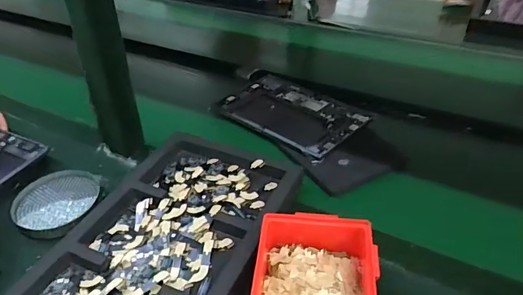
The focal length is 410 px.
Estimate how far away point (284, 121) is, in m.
0.75
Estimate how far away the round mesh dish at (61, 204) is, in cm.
58.6
